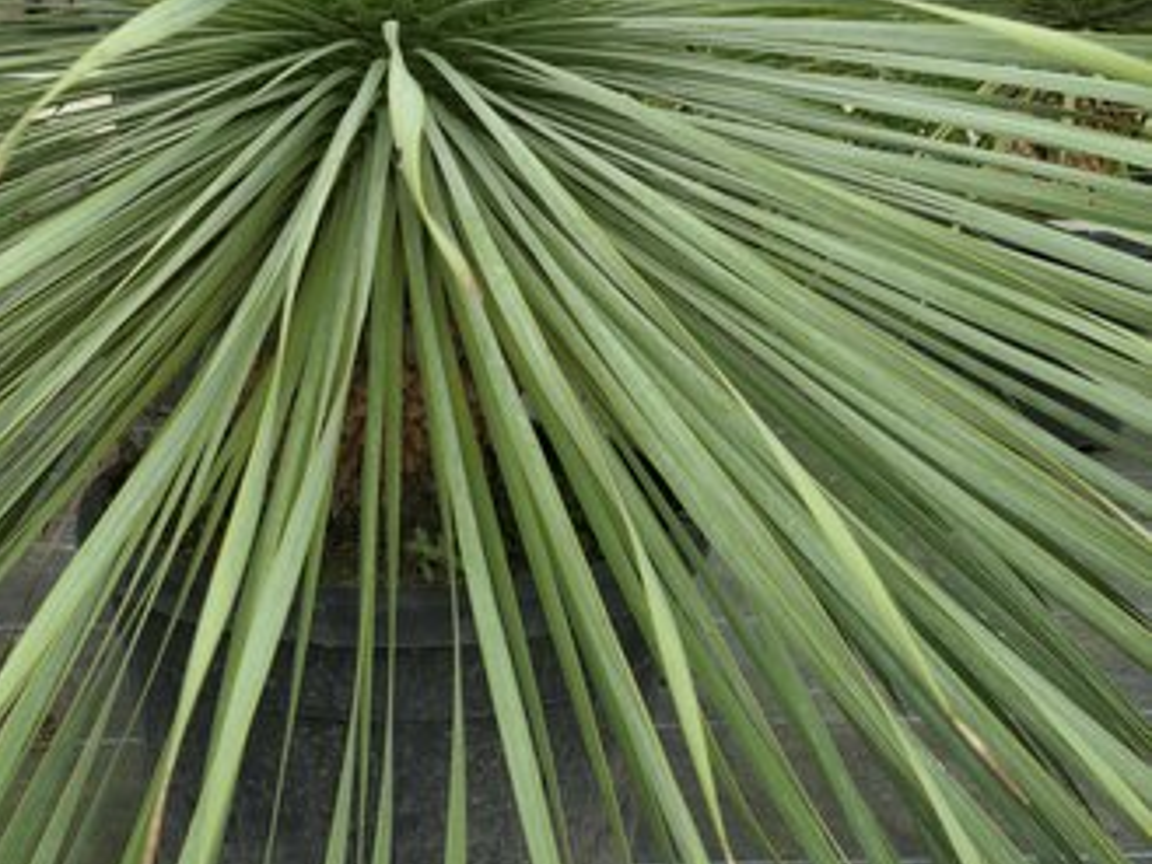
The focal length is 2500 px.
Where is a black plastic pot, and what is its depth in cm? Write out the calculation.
Pixel: (411, 778)
Opposite edges: (145, 729), (614, 841)
Size in pixels = √((614 − 145)² + (841 − 729)²) = 482 px
Real size ≈ 42.0 cm
Distance from the camera = focal length × real size / size in pixels = 2500 × 42.0 / 482 = 217.8 cm
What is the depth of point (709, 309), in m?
1.89
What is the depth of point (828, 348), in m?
1.74
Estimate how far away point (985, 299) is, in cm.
178.1
